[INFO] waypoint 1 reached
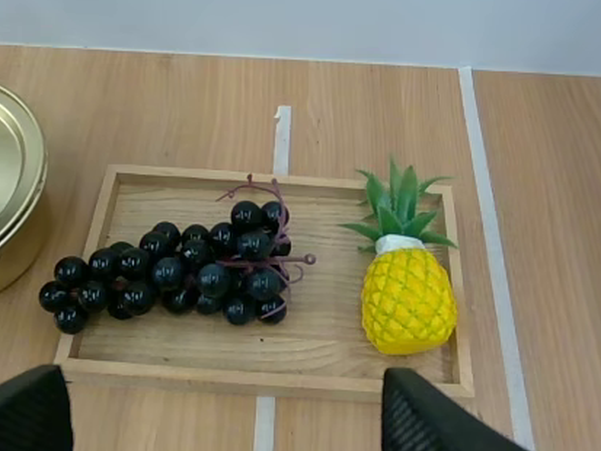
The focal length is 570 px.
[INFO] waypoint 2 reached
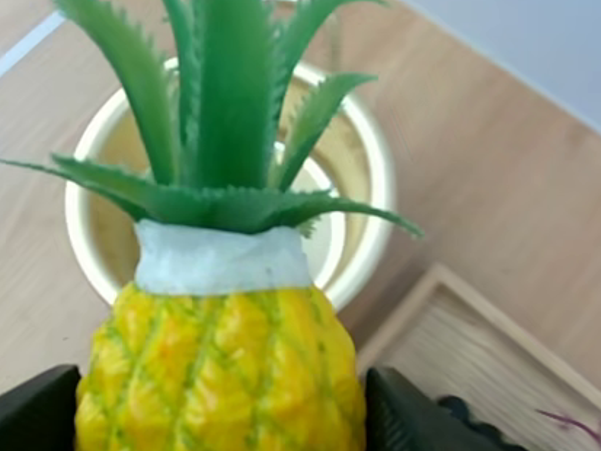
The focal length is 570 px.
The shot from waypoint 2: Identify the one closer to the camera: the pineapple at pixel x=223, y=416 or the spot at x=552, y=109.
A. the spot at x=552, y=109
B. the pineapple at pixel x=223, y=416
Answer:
B.
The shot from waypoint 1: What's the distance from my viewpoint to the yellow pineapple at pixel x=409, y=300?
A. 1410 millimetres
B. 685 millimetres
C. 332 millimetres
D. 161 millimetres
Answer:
C.
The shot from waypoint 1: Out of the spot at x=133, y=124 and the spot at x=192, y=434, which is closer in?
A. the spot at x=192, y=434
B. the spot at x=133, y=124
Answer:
A.
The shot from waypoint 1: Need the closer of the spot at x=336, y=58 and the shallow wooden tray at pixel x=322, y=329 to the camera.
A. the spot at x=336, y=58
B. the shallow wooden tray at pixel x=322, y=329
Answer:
B.
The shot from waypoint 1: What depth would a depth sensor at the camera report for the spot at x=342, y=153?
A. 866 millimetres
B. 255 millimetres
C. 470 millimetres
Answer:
C.
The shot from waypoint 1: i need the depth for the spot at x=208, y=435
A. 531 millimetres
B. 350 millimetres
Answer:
B.
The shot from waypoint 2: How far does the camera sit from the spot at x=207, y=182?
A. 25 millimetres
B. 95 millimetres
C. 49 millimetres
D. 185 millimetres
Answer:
B.
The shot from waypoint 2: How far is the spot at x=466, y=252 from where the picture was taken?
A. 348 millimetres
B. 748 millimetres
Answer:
A.
